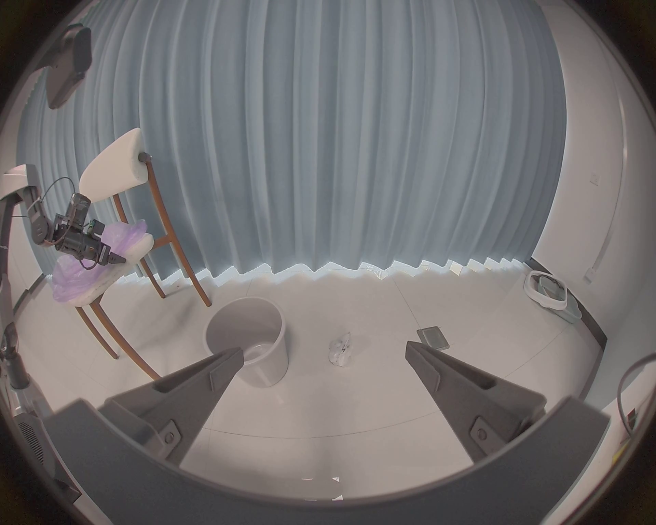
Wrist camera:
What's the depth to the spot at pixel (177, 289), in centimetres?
83.3 centimetres
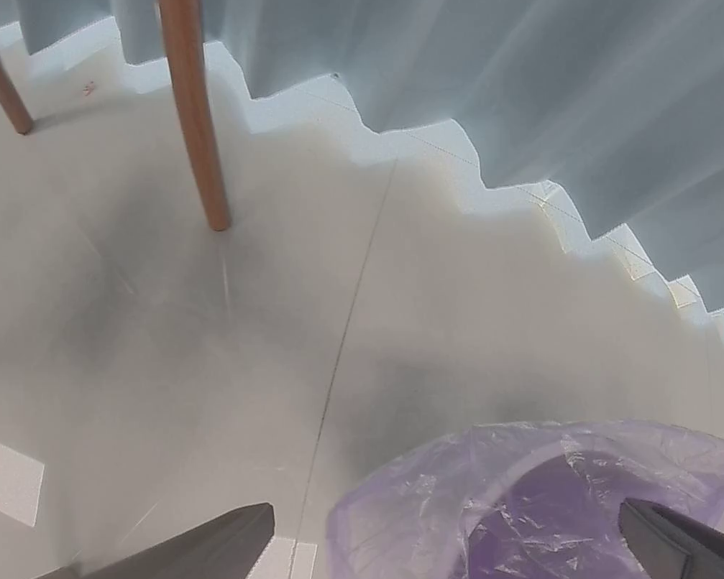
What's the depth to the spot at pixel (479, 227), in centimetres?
54.6 centimetres
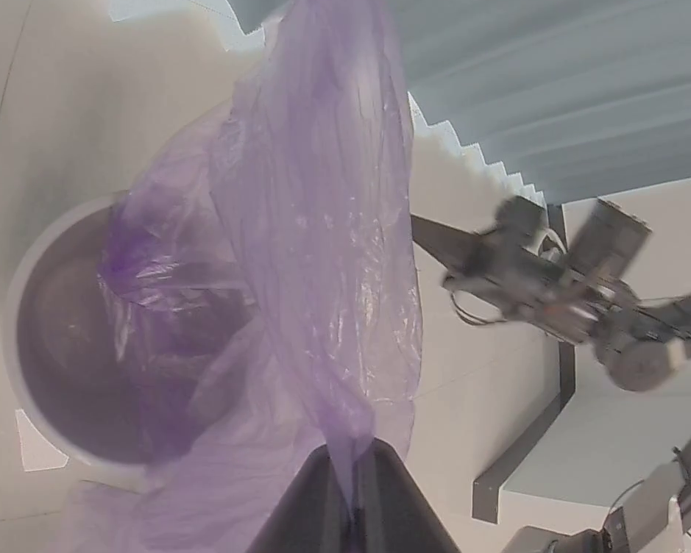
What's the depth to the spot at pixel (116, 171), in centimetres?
46.8 centimetres
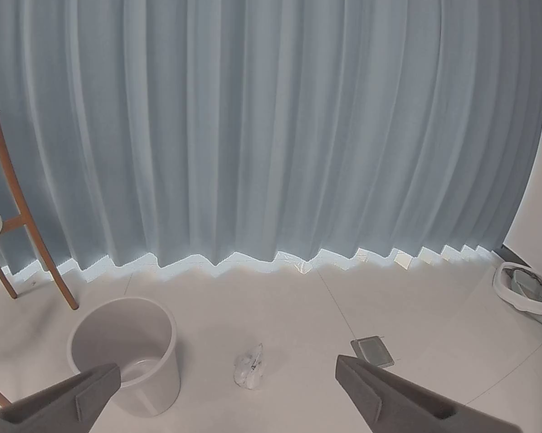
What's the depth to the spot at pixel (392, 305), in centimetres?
84.1 centimetres
